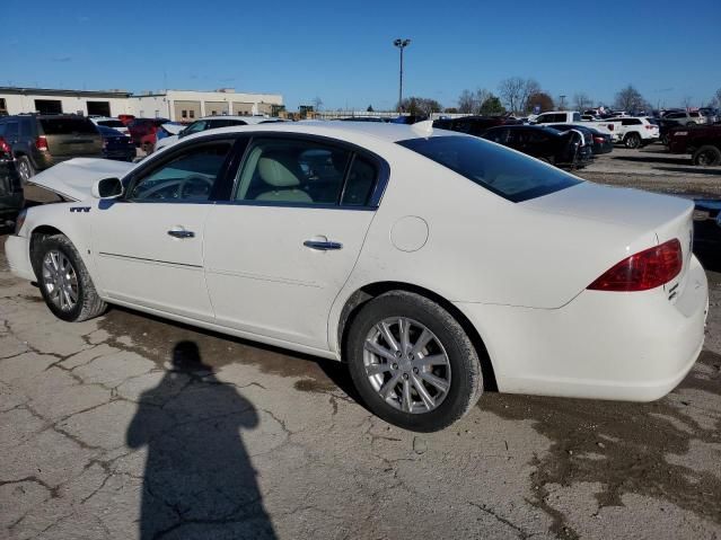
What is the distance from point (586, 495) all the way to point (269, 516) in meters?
1.40

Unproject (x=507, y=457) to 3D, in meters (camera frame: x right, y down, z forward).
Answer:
(0.73, 0.94, 2.91)

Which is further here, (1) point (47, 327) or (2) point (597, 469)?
(1) point (47, 327)

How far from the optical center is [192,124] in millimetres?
16391

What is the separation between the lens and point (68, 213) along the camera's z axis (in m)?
4.51

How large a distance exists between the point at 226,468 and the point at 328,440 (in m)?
0.55

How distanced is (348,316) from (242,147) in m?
1.31

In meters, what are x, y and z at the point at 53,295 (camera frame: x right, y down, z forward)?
(-2.54, 0.22, 4.83)

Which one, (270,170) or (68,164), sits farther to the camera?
(68,164)

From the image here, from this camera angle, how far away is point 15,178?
775 centimetres

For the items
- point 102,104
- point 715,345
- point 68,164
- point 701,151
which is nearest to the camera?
point 715,345

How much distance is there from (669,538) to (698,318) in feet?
3.49

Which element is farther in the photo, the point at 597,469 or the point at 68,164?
the point at 68,164

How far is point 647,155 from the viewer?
25295 mm

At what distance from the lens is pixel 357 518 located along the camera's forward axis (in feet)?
8.17

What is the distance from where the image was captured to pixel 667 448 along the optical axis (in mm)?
2937

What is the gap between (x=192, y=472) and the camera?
280cm

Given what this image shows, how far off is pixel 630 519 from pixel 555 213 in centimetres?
136

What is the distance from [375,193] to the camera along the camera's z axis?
3.09 meters

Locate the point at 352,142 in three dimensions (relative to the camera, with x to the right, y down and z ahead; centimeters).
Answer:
(-4, -72, 328)

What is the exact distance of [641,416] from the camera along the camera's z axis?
10.7 feet

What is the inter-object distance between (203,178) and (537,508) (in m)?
2.80

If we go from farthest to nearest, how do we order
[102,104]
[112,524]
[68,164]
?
[102,104] → [68,164] → [112,524]
